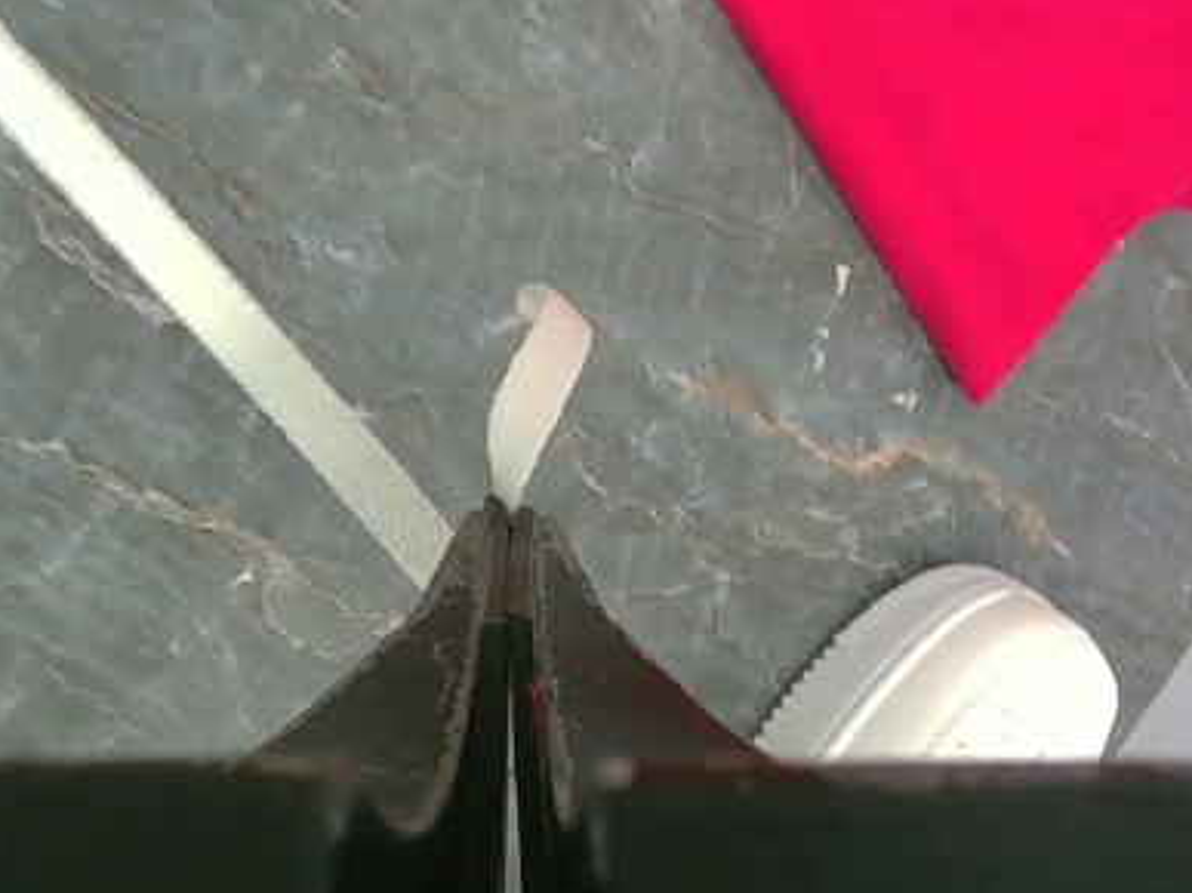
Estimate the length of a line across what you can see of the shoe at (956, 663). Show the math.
True size ≈ 8.5 cm
Edge pixels: (814, 663), (1107, 663)
Apparent size = 1107 - 814 = 293 px
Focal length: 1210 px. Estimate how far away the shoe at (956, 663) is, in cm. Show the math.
Depth = focal length * true size / apparent size = 1210 * 8.5 / 293 = 35.1 cm
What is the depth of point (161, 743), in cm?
27.8
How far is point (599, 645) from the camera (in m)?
0.099
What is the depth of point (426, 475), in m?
0.299
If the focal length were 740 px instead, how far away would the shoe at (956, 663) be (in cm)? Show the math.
Depth = focal length * true size / apparent size = 740 * 8.5 / 293 = 21.5 cm
